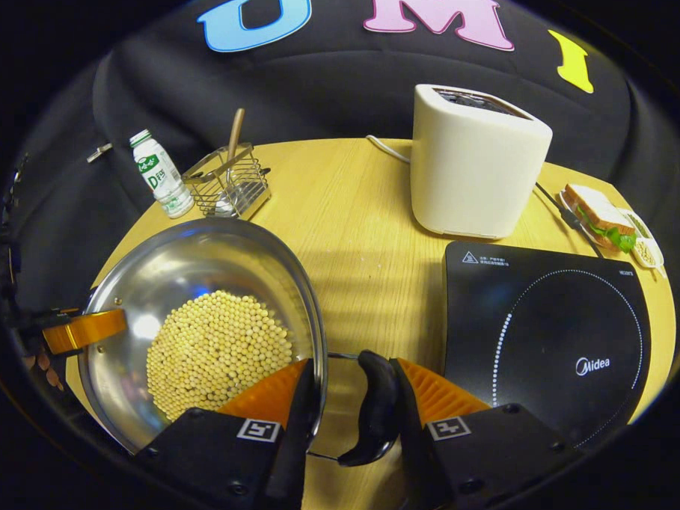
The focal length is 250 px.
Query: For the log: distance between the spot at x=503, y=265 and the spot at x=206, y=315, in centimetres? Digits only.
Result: 27.6
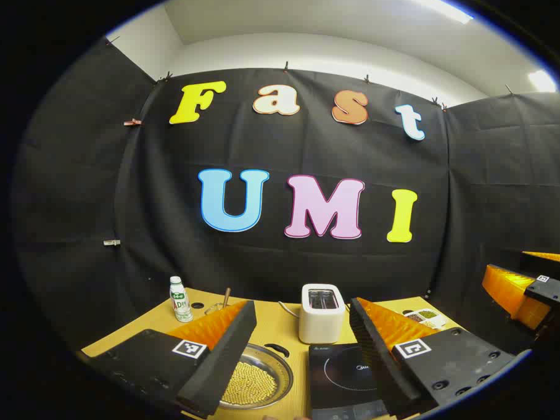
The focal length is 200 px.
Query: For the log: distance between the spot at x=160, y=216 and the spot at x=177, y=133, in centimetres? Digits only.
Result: 50.7
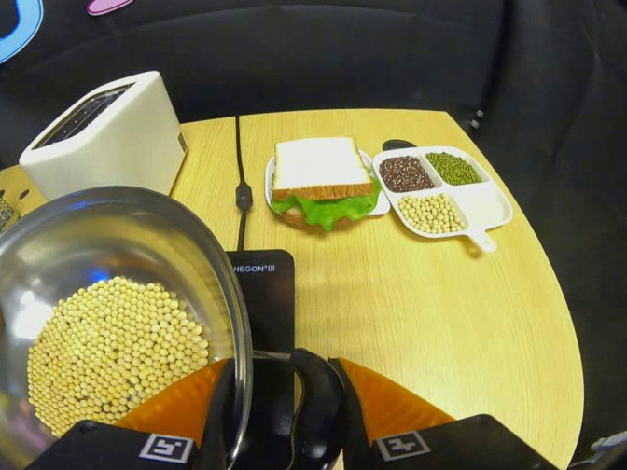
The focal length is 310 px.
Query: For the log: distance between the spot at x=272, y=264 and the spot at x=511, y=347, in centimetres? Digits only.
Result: 24.3
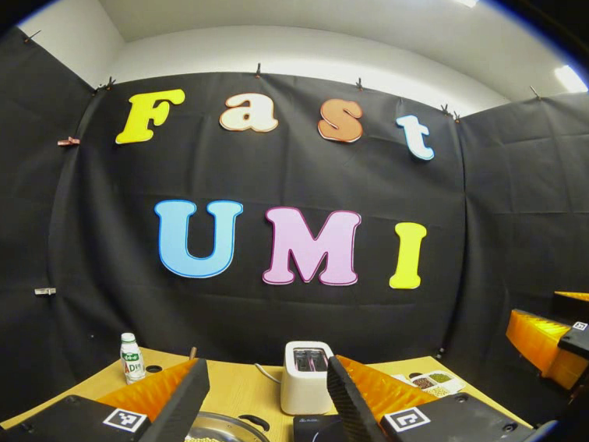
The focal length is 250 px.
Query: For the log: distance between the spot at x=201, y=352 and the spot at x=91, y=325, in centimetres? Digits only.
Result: 49.7
